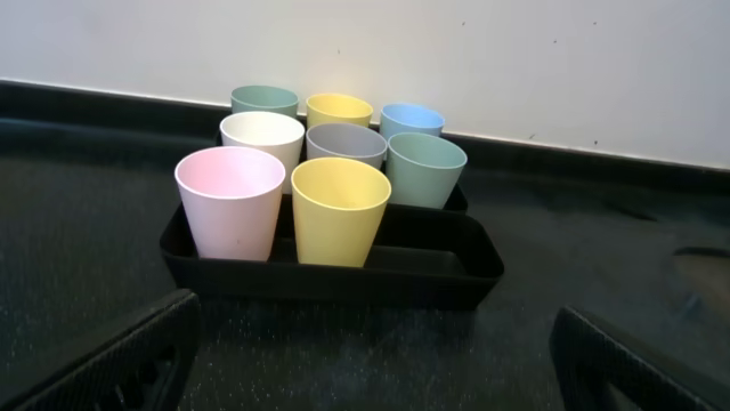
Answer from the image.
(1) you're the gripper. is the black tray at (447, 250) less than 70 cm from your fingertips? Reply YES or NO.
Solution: YES
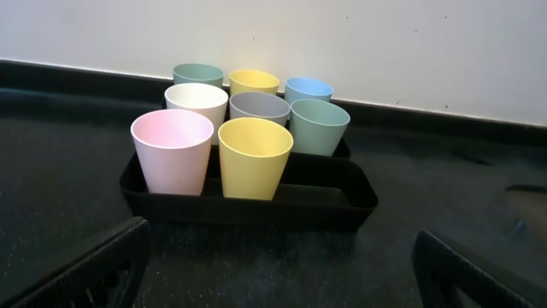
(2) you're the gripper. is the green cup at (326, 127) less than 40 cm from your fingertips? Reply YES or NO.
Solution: YES
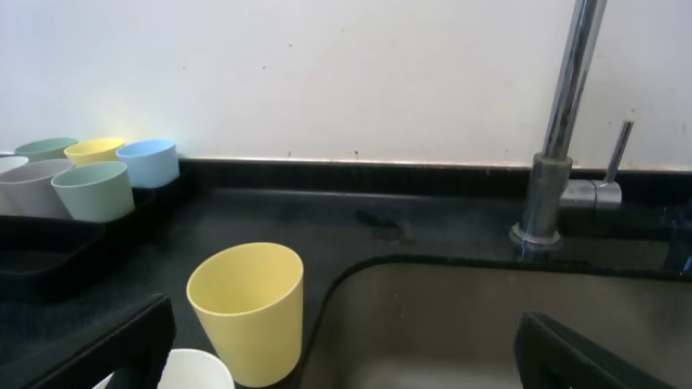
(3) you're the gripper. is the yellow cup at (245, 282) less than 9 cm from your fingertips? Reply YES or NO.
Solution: NO
